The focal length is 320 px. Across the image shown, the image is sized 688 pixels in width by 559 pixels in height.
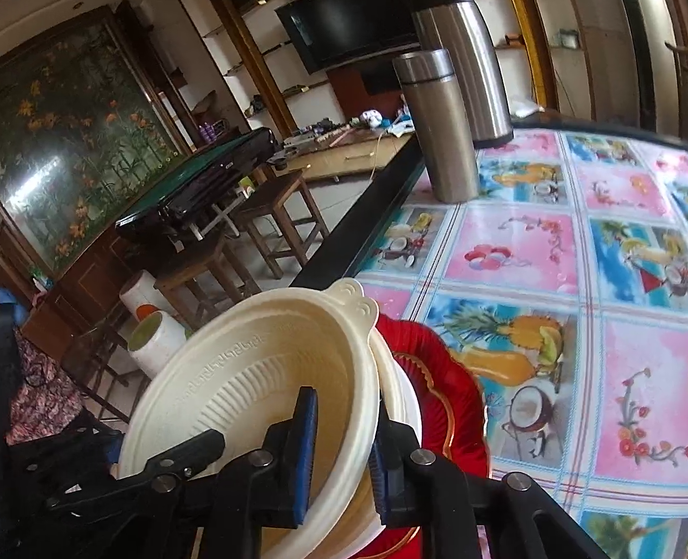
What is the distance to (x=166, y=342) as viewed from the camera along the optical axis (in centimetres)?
120.7

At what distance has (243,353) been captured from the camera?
0.580ft

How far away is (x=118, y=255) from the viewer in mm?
2222

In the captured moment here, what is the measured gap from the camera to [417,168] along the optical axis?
47.9 cm

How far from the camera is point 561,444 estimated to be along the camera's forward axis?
0.142 m

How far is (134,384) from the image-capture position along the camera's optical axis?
1.560 m

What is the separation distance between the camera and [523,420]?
16.5 centimetres

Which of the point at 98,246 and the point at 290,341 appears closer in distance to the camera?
the point at 290,341

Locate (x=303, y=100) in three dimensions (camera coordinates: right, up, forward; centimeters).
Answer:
(-35.1, 165.6, 259.3)

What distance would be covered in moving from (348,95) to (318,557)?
284.2cm

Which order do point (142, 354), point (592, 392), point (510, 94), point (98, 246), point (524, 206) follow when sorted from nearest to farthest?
point (592, 392)
point (524, 206)
point (142, 354)
point (510, 94)
point (98, 246)

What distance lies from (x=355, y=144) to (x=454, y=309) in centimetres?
226.9

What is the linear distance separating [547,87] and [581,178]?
2022mm

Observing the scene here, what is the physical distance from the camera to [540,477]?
0.438 ft

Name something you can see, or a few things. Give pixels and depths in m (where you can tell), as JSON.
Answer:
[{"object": "red plate", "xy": [448, 388], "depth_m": 0.165}, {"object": "person", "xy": [42, 388]}, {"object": "bright patterned cloth", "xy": [588, 268], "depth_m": 0.227}]

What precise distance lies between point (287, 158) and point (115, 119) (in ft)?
6.451

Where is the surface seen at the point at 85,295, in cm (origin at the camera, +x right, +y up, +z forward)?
(-208.3, -6.1, 196.6)

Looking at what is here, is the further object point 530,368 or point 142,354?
point 142,354
